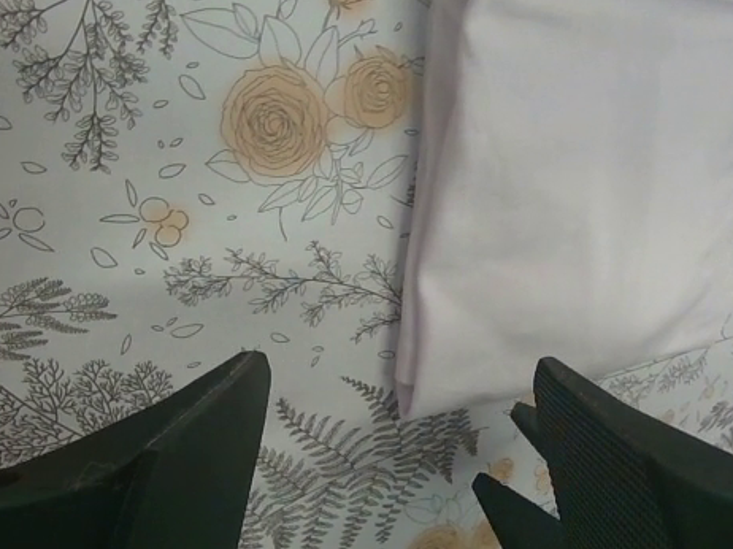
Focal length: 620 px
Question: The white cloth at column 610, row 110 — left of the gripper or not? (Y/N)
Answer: N

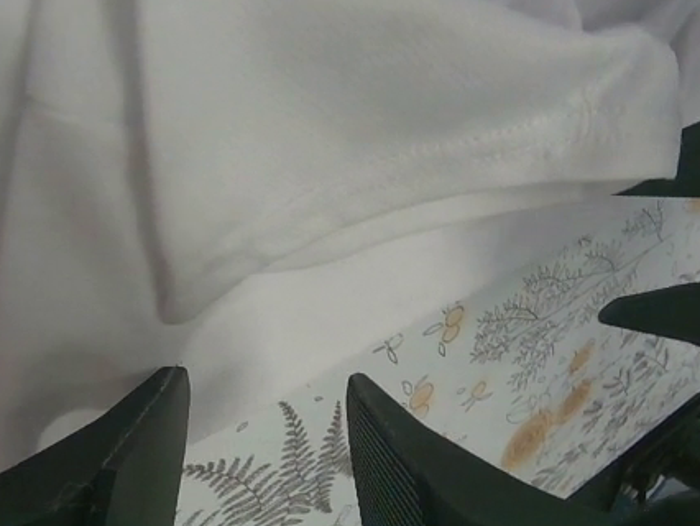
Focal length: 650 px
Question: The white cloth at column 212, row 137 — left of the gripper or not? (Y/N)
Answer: Y

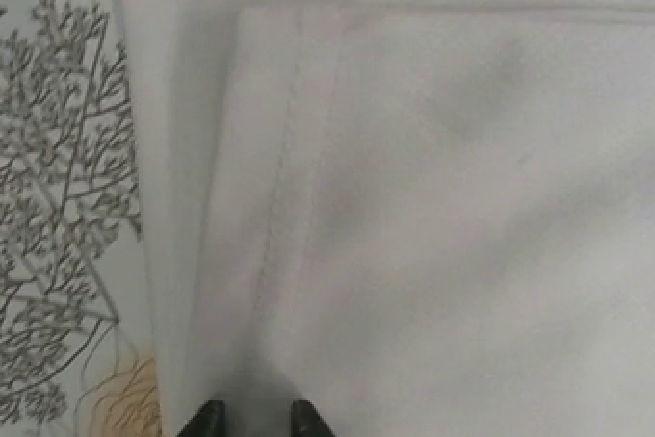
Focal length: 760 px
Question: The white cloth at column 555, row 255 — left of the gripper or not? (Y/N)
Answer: N

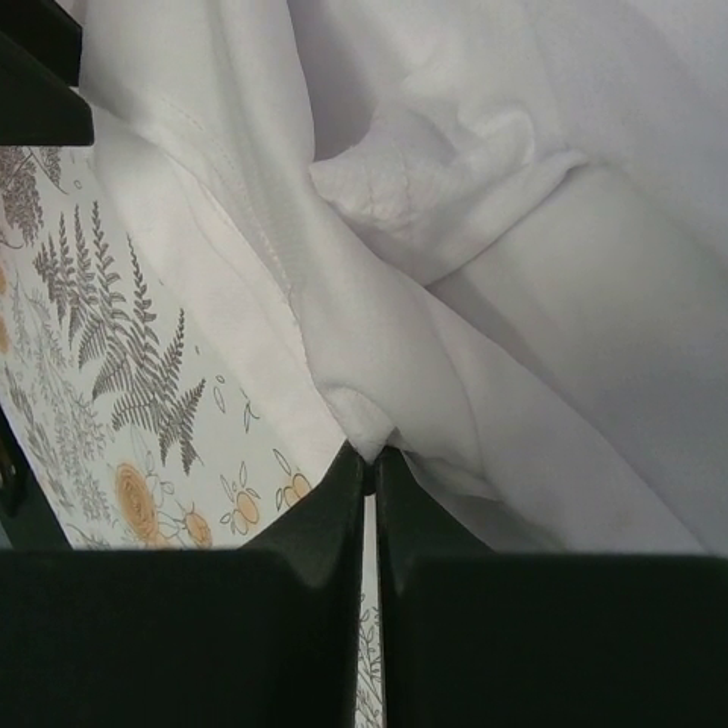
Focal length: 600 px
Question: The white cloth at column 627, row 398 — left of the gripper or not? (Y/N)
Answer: N

